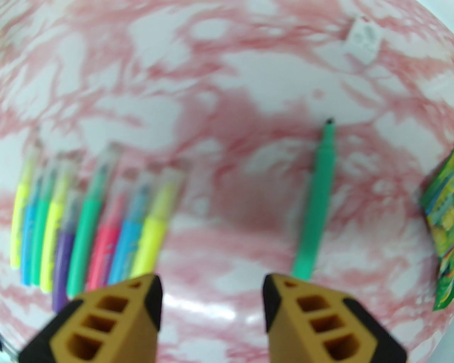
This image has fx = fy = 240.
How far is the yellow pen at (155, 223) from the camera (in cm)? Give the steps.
Actual size ≈ 1.6 cm
Endpoints: (144, 220), (167, 228)
Size in the image = √((167 - 144)² + (228 - 220)²) = 24 px
Depth = focal length × actual size / size in the image = 240 × 1.6 / 24 = 16.0 cm
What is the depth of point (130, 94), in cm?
17.1
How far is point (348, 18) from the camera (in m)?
0.165
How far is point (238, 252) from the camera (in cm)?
15.9
